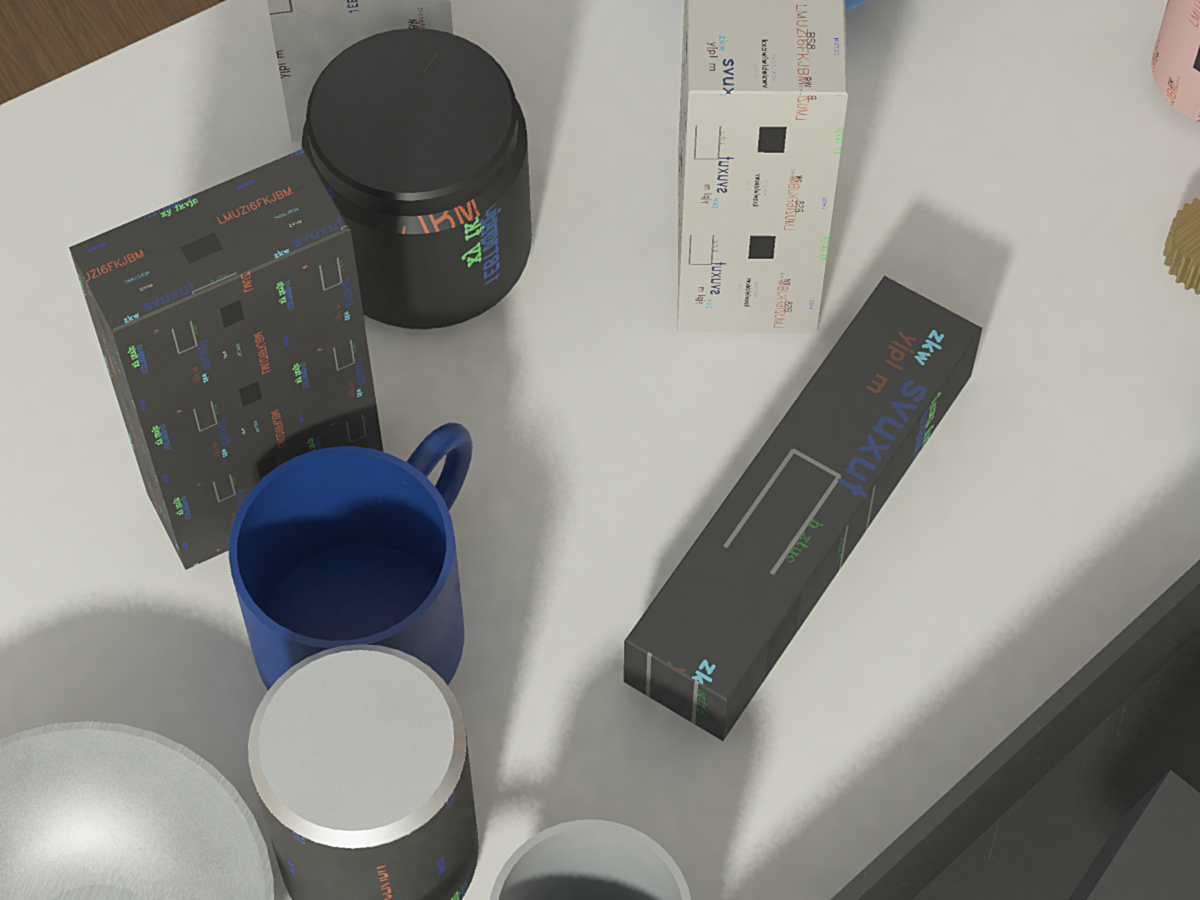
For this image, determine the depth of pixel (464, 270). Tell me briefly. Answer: About 108.2 cm.
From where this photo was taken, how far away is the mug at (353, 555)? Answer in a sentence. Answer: That's 106.6 cm.
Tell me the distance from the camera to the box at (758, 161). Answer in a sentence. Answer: The camera is 101.1 cm from the box at (758, 161).
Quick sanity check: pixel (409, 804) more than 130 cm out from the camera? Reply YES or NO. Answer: NO
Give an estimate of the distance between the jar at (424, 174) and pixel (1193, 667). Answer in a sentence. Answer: I'd say 35.2 cm.
